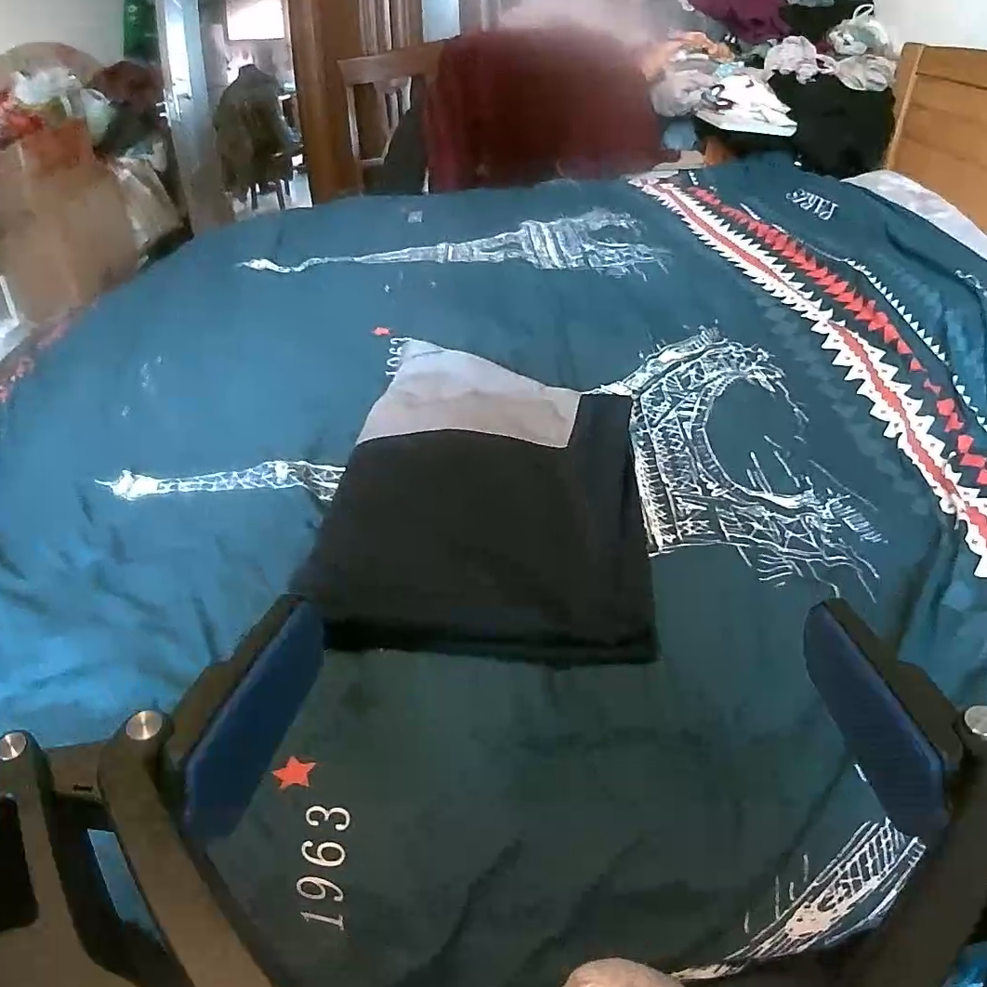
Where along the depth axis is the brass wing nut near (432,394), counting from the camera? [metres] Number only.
Not found
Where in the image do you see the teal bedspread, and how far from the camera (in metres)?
(217,338), 0.701 metres
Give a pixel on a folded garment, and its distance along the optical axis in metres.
(487,517), 0.435 metres
